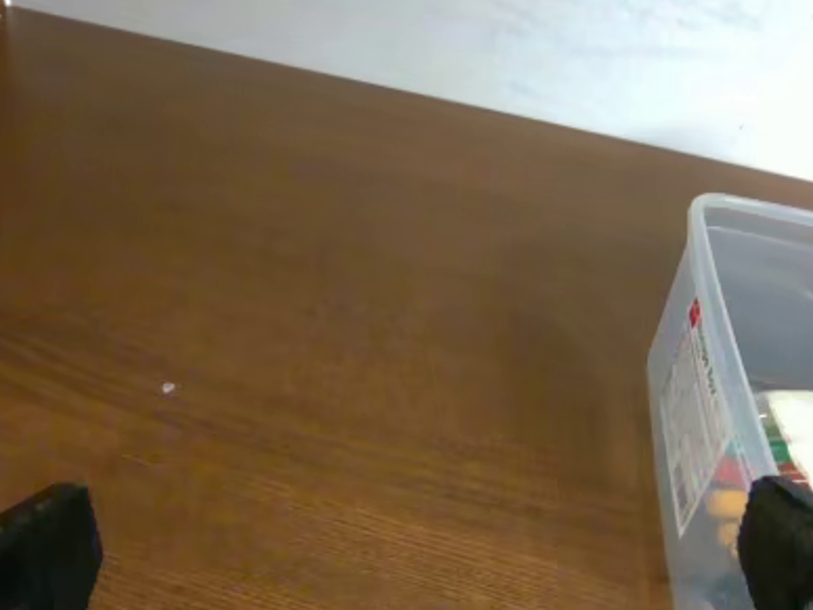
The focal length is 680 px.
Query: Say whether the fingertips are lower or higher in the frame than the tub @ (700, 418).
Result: lower
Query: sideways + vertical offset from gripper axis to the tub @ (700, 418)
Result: right by 9.4 centimetres; down by 7.3 centimetres
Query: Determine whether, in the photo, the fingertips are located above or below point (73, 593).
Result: above
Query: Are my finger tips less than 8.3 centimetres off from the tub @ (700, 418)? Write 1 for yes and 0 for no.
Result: 0
